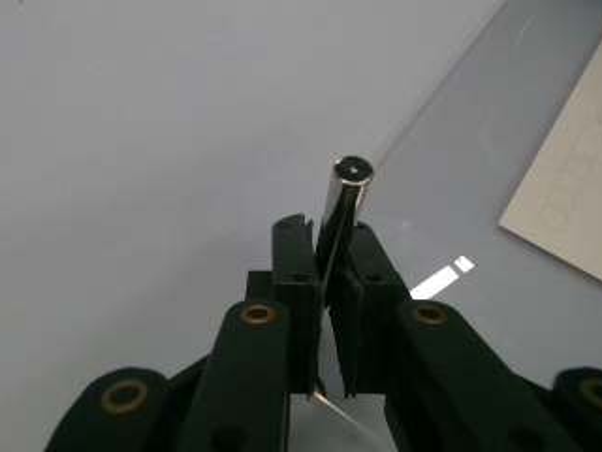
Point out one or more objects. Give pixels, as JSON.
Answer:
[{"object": "metal pin", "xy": [345, 202]}]

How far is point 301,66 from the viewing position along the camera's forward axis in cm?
18.9

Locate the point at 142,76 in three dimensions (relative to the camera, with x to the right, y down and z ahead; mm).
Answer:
(-71, -67, 177)

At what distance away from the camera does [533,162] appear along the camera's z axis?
0.535 feet

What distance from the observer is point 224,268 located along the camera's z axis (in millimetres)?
127

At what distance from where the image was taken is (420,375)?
0.208 feet

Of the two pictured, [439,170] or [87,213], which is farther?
[439,170]

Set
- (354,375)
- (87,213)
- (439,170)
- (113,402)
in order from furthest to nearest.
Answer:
(439,170) → (87,213) → (354,375) → (113,402)

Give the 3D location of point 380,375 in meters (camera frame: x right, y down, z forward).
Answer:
(0.015, 0.029, 0.080)

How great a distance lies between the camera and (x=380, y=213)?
0.144 m

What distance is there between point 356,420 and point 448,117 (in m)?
0.128

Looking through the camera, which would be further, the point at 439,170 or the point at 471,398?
the point at 439,170

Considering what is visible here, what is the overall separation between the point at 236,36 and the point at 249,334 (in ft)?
0.571

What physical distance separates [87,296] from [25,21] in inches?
6.46

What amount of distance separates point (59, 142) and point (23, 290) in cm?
6.4

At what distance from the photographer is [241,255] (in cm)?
13.1

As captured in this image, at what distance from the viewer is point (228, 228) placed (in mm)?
136

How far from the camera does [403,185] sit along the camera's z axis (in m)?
0.152
